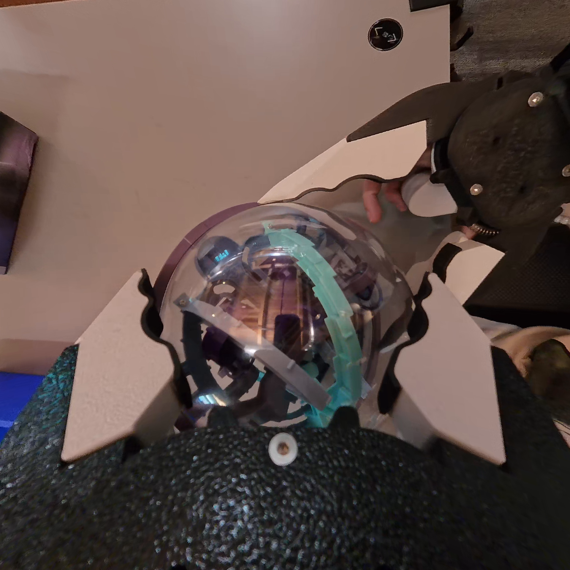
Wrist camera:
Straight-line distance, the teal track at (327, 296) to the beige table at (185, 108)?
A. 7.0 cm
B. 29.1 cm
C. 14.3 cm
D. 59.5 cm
B
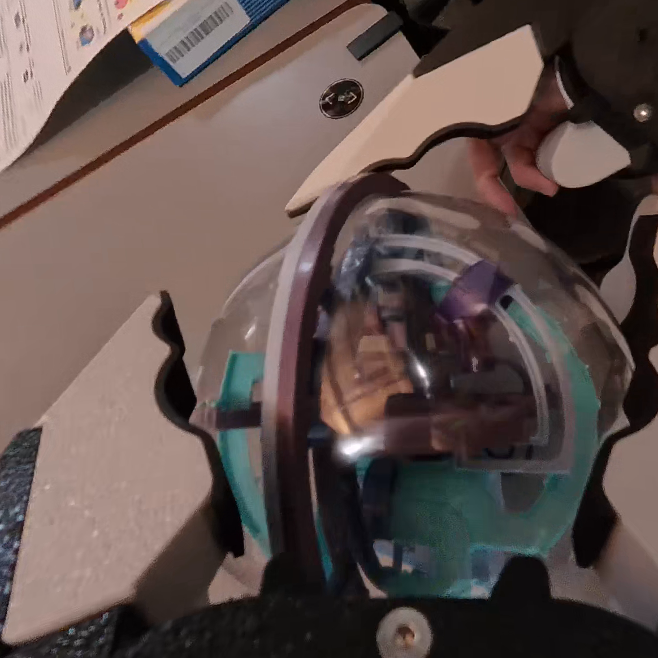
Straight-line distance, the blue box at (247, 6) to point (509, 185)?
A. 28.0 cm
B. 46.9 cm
A
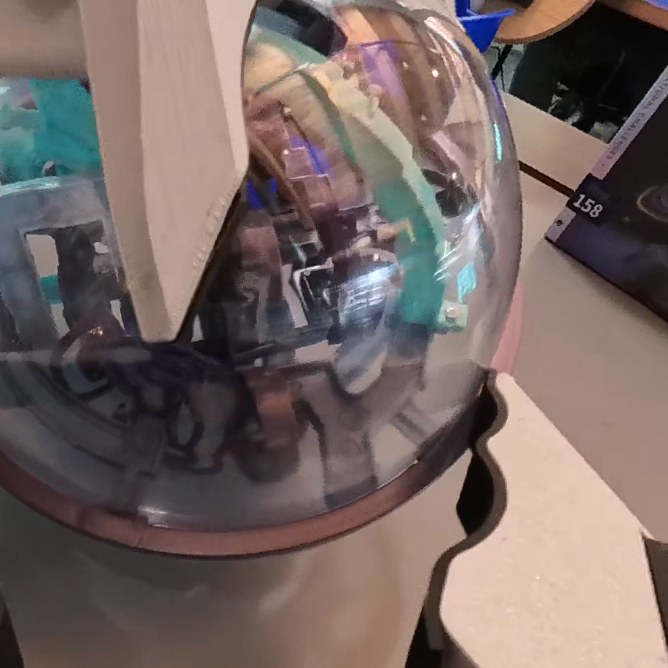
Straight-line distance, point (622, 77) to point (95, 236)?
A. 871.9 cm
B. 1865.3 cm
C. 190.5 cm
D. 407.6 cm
C
